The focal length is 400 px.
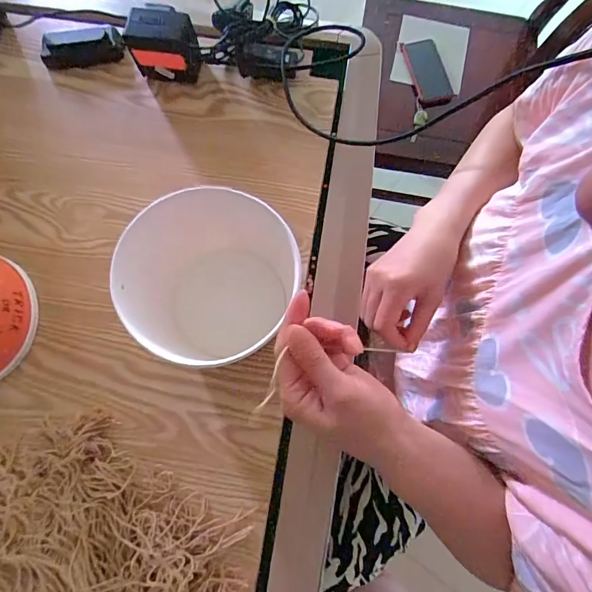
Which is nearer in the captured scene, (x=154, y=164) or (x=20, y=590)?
(x=20, y=590)

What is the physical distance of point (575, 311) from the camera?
0.258m

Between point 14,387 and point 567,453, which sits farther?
point 14,387

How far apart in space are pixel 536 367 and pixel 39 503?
462 mm

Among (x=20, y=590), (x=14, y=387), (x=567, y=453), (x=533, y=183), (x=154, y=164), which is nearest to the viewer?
(x=567, y=453)

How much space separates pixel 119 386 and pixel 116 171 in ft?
0.905

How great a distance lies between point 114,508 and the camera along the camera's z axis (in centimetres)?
40.5

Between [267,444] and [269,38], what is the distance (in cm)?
53.0

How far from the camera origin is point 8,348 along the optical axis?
0.444 metres

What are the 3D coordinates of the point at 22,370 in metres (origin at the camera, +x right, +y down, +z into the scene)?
(-0.318, 0.087, 0.462)

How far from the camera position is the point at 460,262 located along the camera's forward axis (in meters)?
0.378

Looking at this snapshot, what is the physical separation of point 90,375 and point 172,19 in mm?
440

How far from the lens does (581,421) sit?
9.65 inches

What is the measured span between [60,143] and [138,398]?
0.358 meters

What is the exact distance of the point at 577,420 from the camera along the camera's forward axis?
0.247 meters

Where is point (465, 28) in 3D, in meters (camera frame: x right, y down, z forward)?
(0.419, -0.659, 0.981)

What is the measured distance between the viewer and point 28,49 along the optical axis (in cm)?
56.4

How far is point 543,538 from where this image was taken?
275 millimetres

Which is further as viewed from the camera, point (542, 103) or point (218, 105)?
point (218, 105)

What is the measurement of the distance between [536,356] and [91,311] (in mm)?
461

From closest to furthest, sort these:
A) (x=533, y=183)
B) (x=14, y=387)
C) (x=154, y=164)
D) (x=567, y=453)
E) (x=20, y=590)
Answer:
(x=567, y=453) → (x=533, y=183) → (x=20, y=590) → (x=14, y=387) → (x=154, y=164)

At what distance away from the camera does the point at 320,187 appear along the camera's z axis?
516 millimetres

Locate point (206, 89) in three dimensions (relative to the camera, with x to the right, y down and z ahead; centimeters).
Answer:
(-12.4, -28.5, 54.8)
